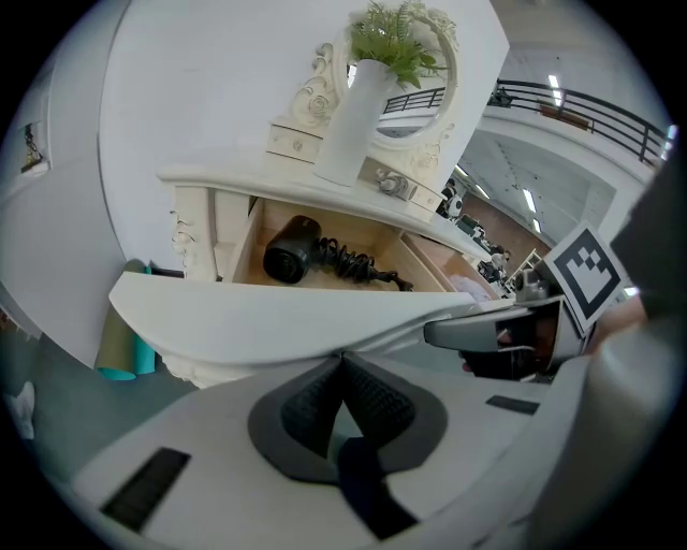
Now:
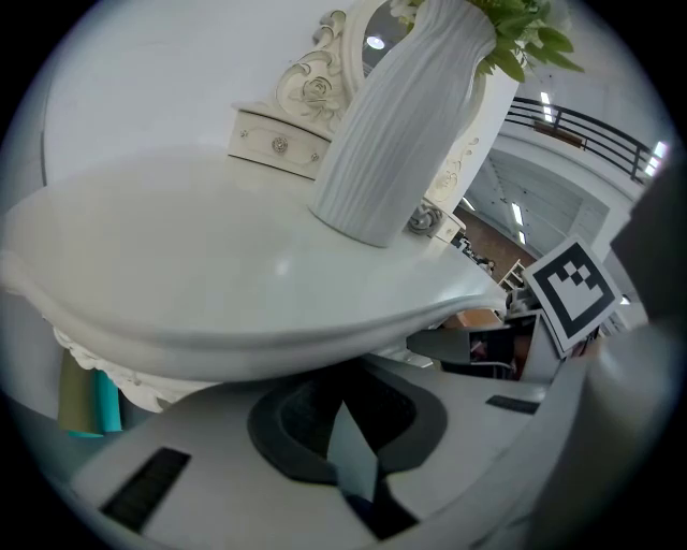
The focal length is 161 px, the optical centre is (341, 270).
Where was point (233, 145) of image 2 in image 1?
[269, 145]
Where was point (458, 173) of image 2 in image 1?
[439, 155]
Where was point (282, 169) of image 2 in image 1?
[299, 159]
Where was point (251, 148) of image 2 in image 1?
[280, 147]
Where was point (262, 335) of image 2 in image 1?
[298, 183]
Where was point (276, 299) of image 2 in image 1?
[301, 181]
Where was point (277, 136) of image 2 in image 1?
[296, 140]
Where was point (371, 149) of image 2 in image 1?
[332, 146]
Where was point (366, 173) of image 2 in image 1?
[331, 155]
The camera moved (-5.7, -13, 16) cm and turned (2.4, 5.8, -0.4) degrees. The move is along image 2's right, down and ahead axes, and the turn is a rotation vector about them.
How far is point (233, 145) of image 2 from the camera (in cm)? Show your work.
Match in image 1: (269, 145)
Lens distortion: too large to triangulate
Estimated depth ~ 19.6 cm
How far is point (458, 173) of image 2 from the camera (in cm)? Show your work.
Match in image 1: (439, 155)
Lens distortion: too large to triangulate
Estimated depth ~ 47.4 cm
